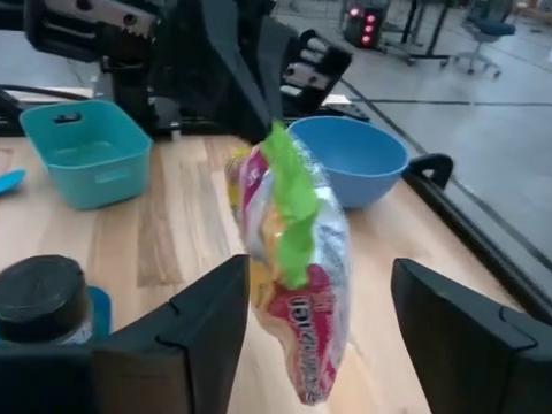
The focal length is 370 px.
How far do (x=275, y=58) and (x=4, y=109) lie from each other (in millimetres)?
447

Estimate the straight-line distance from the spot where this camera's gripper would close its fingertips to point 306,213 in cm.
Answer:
2.5

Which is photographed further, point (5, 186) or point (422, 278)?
point (5, 186)

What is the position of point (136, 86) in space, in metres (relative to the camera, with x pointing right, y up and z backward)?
(-0.187, 0.161, -0.507)

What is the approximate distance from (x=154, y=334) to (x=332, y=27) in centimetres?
562.3

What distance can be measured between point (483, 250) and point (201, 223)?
0.314 m

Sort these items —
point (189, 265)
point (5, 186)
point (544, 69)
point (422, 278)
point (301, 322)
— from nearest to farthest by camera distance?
point (422, 278)
point (301, 322)
point (189, 265)
point (5, 186)
point (544, 69)

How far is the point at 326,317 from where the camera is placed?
4.89 inches

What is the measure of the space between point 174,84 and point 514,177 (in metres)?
2.873

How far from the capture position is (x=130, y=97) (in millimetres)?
511

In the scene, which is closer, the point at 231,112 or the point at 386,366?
the point at 231,112

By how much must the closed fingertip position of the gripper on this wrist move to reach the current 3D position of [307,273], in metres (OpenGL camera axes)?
(-0.004, -0.002, -0.011)

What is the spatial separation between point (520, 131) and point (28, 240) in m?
3.758

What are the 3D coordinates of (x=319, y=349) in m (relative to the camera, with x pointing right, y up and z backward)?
(0.015, -0.049, -0.129)

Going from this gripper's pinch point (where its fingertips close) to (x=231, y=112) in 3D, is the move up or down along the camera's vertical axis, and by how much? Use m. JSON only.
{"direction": "up", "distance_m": 0.065}

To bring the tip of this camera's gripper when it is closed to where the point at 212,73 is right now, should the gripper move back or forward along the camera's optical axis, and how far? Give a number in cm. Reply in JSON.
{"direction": "forward", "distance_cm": 8.1}

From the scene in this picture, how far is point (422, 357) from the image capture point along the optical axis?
0.085m

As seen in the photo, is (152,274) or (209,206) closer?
(152,274)

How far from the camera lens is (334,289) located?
12.2 centimetres

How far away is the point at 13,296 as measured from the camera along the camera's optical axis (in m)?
0.186

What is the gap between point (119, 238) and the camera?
0.377m

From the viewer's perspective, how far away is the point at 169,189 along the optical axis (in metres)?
0.453

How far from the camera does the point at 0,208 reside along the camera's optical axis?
0.390m

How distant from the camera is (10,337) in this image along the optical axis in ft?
0.607

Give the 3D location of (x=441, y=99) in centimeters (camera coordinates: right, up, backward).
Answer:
(161.8, 105.4, -361.5)

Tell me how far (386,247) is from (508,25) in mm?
4924

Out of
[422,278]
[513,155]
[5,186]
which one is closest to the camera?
[422,278]
